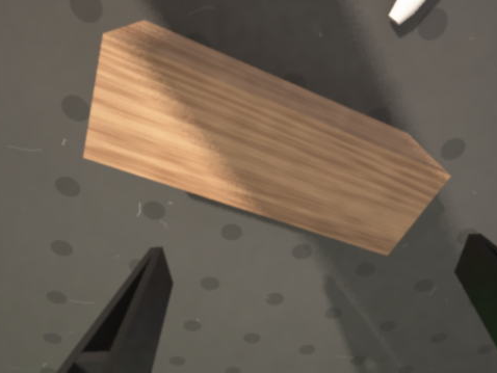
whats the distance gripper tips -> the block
Estimated at 0.062 meters.

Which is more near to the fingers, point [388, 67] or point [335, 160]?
Point [335, 160], it's closer.

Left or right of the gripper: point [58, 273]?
Looks like left.

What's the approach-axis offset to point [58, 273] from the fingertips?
0.101 meters from the fingertips.

